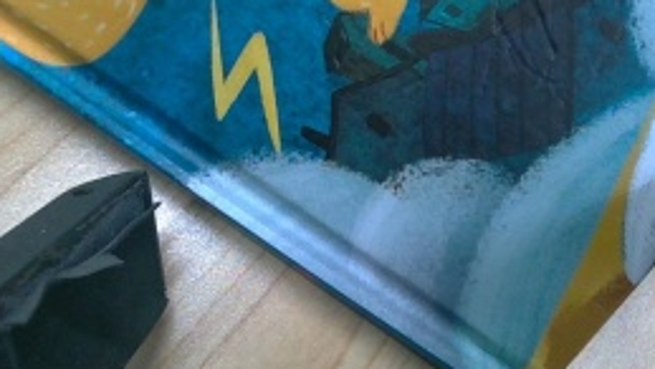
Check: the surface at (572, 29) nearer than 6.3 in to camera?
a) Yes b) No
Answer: a) Yes
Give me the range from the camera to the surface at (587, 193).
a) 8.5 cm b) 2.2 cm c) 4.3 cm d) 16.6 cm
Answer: a) 8.5 cm
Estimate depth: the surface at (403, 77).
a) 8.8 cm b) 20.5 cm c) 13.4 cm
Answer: a) 8.8 cm
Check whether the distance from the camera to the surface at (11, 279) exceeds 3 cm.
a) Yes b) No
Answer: a) Yes
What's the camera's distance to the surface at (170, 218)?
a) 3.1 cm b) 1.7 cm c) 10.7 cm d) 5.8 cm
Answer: c) 10.7 cm
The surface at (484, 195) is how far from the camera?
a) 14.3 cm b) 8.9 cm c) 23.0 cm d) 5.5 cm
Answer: b) 8.9 cm
